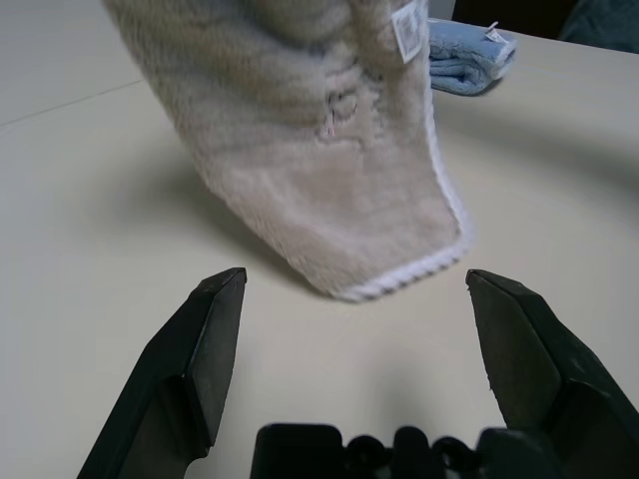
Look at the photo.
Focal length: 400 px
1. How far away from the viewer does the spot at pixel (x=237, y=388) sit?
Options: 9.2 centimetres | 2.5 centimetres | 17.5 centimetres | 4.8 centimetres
17.5 centimetres
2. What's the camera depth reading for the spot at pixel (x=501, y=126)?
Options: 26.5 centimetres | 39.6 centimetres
39.6 centimetres
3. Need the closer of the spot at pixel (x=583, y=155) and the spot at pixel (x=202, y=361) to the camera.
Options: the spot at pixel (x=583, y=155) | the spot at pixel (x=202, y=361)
the spot at pixel (x=202, y=361)
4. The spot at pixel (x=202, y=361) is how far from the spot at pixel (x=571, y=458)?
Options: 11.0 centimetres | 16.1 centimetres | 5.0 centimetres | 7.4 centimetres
7.4 centimetres
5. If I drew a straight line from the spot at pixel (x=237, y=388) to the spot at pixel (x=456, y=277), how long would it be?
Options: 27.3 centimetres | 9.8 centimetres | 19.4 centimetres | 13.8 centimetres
13.8 centimetres
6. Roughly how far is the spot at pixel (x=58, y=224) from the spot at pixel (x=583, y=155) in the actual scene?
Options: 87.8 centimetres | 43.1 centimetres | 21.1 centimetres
43.1 centimetres
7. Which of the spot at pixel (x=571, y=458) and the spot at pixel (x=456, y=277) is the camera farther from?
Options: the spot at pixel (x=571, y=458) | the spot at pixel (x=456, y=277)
the spot at pixel (x=456, y=277)
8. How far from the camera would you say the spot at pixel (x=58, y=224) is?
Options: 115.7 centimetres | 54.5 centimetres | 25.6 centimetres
25.6 centimetres
